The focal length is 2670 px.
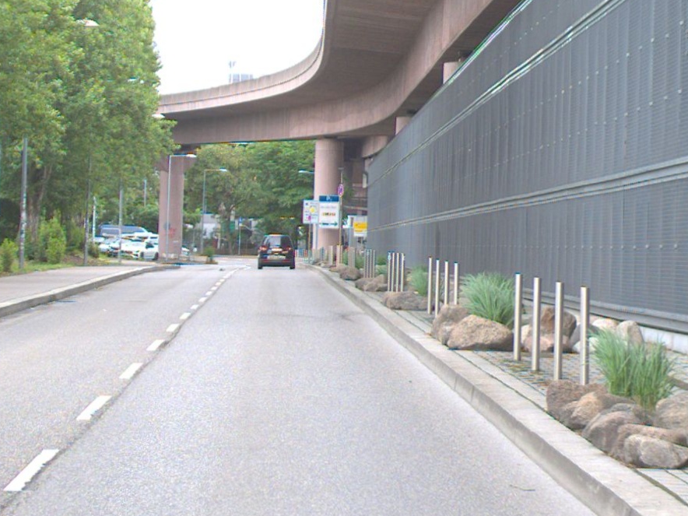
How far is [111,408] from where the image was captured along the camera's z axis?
78.1ft

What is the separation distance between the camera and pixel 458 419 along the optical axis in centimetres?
2213

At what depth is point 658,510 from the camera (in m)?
13.4

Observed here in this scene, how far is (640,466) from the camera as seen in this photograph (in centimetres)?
1603

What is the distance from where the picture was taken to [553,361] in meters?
25.6

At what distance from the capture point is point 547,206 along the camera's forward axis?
51982 mm

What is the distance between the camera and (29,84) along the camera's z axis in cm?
7199

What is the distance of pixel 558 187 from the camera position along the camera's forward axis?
4960 cm
